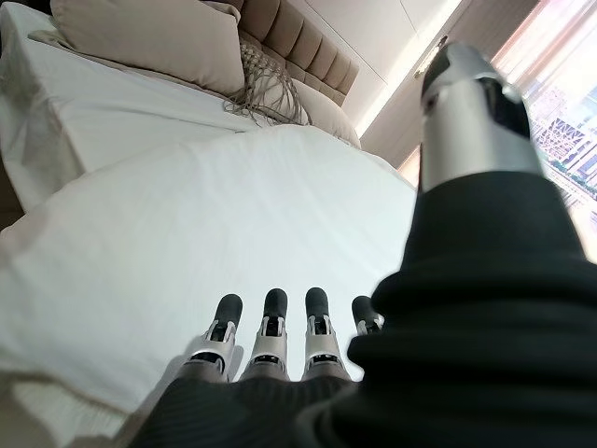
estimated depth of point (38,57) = 564 mm
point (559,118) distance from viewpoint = 2025 mm
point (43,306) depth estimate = 242 mm
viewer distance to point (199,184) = 368 mm
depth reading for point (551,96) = 2042 mm
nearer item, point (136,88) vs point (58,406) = point (58,406)
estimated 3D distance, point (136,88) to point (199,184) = 474 mm
